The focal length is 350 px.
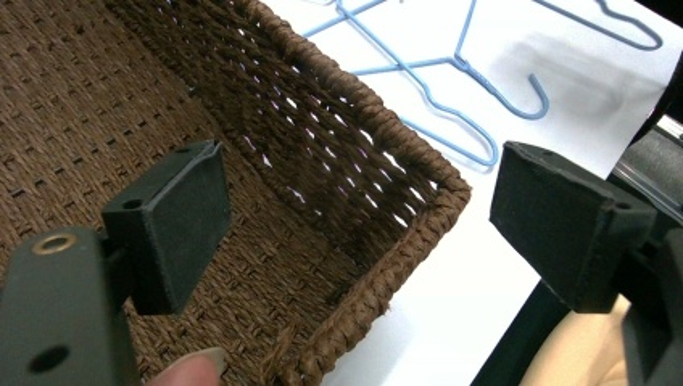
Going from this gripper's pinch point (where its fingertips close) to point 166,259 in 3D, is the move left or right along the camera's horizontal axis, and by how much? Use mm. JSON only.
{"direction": "left", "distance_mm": 41}

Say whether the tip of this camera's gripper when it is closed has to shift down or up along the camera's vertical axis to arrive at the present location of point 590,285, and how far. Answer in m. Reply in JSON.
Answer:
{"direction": "down", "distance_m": 0.024}

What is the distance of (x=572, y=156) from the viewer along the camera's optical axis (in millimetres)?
307

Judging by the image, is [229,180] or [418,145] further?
[229,180]

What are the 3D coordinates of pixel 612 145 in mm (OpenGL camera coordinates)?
(253, 45, -324)

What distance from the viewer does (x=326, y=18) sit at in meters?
0.333

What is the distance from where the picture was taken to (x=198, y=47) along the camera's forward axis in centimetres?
20.5

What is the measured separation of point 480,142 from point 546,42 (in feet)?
0.614

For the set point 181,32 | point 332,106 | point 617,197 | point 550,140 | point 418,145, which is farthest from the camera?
point 550,140

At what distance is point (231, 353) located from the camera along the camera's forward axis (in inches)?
7.15

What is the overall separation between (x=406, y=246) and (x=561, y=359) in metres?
0.228

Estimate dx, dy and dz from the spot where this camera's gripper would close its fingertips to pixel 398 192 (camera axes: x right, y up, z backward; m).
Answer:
(0.018, -0.004, -0.034)

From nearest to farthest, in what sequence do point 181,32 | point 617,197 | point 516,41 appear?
point 617,197 → point 181,32 → point 516,41

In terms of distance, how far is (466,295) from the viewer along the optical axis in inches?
8.95

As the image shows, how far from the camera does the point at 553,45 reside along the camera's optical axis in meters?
0.382

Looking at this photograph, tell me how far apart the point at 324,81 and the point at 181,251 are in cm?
8.4

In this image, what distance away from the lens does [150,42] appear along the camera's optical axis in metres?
0.266

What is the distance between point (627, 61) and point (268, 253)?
0.449 m

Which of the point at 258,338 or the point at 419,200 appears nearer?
the point at 419,200

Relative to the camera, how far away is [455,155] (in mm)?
283

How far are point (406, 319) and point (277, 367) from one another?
0.477ft

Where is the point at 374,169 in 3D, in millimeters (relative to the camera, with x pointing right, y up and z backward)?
(14, 10, -145)

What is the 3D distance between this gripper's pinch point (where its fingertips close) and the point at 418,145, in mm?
28

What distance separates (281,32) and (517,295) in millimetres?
218

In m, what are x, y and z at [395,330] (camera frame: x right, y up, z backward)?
(0.032, -0.082, -0.208)

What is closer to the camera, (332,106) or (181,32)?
(332,106)

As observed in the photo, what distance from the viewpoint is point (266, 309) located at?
19.6 centimetres
